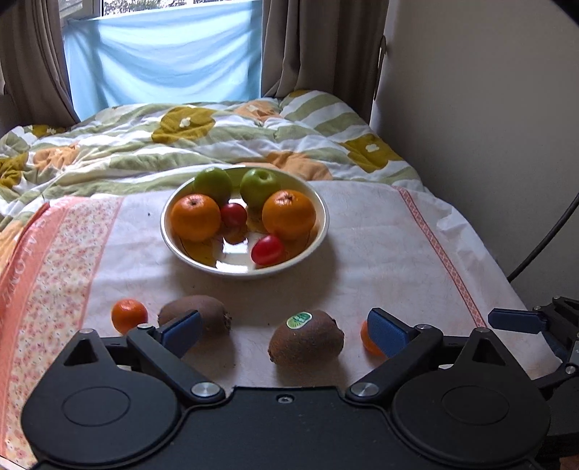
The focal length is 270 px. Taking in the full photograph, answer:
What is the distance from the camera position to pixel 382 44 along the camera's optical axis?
3.359 feet

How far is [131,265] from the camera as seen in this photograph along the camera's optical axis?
0.284m

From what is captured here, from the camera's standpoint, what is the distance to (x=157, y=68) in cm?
112.1

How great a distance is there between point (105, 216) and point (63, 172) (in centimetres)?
67.7

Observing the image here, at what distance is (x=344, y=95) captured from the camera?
1278 millimetres

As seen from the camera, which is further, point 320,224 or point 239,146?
point 239,146

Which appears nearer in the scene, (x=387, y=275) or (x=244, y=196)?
(x=387, y=275)

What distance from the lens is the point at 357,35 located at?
1009 millimetres

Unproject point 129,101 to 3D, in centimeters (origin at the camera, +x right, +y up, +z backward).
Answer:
(-90.4, 86.6, -119.6)

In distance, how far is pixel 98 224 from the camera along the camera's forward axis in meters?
0.326

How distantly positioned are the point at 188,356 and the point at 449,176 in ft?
3.419

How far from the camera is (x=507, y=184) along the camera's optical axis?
0.608 m

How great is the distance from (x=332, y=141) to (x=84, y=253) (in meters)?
0.803

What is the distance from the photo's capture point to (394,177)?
74.8 centimetres

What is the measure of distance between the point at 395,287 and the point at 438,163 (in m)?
0.882

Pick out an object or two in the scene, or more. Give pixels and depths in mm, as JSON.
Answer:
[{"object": "white bowl", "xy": [173, 231], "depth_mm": 295}, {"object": "stickered kiwi", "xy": [306, 337], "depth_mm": 208}]

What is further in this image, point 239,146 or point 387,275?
point 239,146

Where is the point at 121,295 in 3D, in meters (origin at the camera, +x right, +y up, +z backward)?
(-0.181, -0.049, -0.256)
